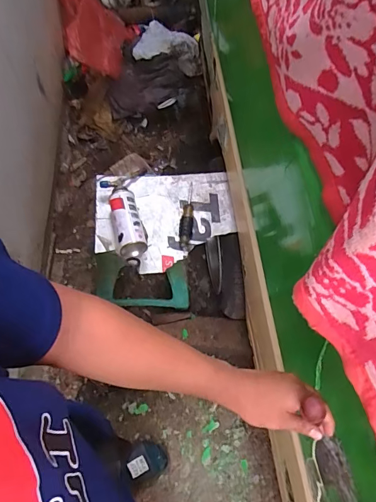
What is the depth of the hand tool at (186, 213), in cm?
105.6
